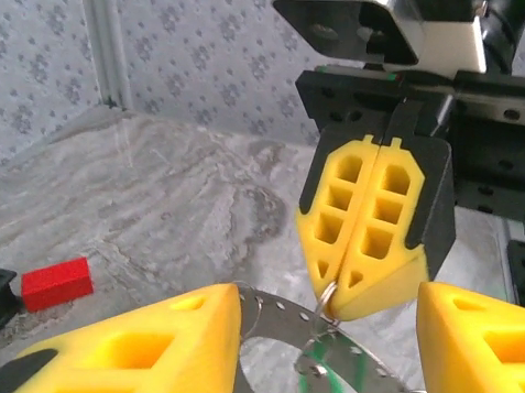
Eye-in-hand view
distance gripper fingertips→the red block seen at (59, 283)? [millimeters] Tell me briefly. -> Measured from the fingertips, the red block seen at (59, 283) is 444 millimeters away.
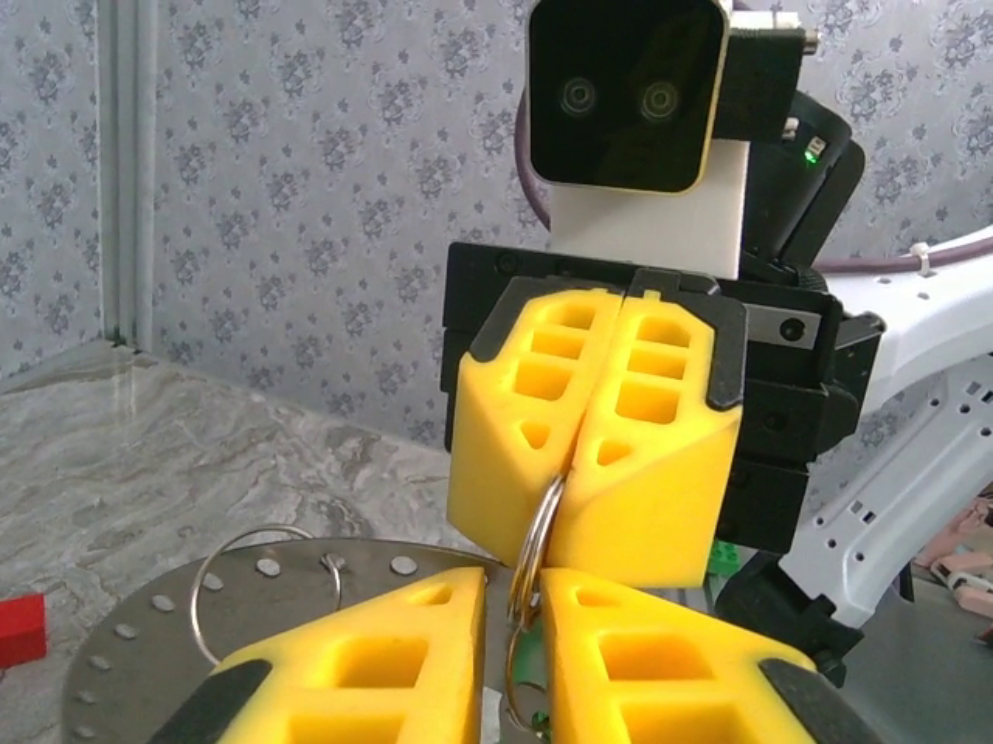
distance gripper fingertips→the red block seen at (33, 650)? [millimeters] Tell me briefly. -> Measured from the fingertips, the red block seen at (33, 650) is 445 millimeters away.
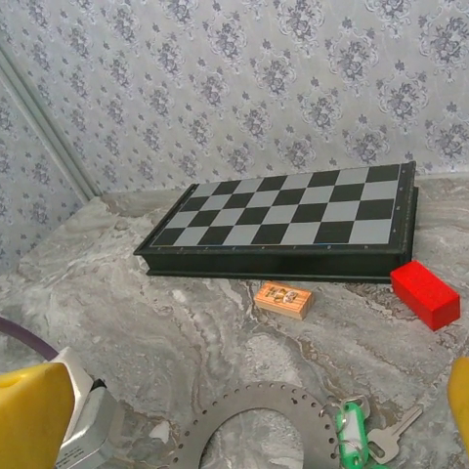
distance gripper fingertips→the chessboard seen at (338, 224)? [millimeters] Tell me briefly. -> Measured from the fingertips, the chessboard seen at (338, 224) is 359 millimeters away.
